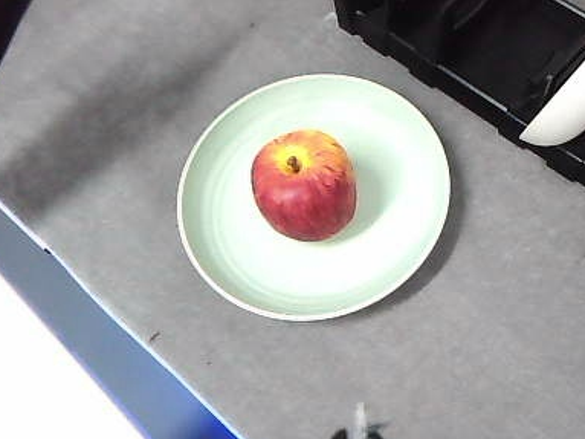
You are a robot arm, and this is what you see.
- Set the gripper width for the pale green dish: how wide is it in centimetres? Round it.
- 20 centimetres
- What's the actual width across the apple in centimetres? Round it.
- 7 centimetres
